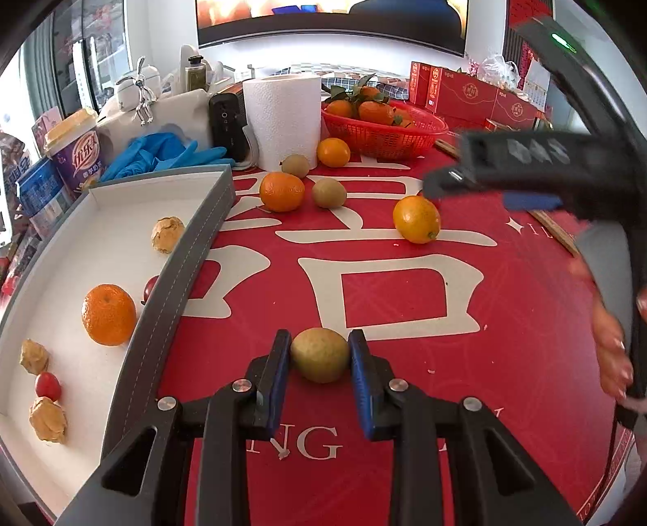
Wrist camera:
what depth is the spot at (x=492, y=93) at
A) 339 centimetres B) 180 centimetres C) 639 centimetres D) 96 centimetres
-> D) 96 centimetres
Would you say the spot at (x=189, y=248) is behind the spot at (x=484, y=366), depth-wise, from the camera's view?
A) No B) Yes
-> B) Yes
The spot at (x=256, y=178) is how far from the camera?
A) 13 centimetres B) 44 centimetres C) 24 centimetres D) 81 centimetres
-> C) 24 centimetres
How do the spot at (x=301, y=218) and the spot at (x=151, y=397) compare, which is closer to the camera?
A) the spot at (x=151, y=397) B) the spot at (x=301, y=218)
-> A) the spot at (x=151, y=397)
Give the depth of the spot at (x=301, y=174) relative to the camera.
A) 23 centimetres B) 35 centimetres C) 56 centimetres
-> A) 23 centimetres
